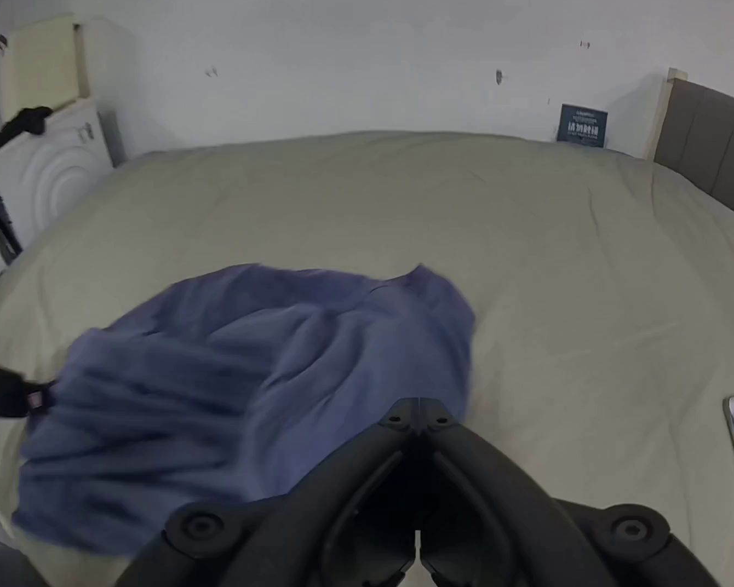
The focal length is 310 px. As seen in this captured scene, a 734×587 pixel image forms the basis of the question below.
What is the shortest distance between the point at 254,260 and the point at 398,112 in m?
0.716

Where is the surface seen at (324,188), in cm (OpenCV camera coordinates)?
(-8.2, -18.9, 54.4)

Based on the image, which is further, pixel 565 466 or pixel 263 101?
pixel 263 101

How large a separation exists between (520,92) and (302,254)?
829 mm

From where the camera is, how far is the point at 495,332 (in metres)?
0.280

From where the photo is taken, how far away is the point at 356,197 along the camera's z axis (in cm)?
50.3

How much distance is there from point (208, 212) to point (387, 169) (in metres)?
0.356

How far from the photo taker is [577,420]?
204 mm

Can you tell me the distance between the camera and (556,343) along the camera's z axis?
26.0 centimetres

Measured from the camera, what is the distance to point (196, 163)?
0.783 meters

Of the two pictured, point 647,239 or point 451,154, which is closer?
point 647,239

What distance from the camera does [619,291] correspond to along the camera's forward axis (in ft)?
0.945

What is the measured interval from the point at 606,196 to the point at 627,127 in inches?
23.17

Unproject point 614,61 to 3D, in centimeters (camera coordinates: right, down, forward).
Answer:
(72.7, -71.3, 55.0)

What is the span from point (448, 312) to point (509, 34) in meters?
0.875

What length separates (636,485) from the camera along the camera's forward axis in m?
0.150

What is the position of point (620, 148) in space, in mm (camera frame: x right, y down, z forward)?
(842, -488, 727)

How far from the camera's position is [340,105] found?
859 mm

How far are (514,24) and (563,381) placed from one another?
942 mm

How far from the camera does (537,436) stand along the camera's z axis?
204 millimetres

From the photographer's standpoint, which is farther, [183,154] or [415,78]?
[183,154]

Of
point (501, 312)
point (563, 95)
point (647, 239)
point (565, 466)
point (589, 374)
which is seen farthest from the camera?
point (563, 95)

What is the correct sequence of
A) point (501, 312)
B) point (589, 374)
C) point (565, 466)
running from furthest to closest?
point (501, 312) > point (589, 374) > point (565, 466)
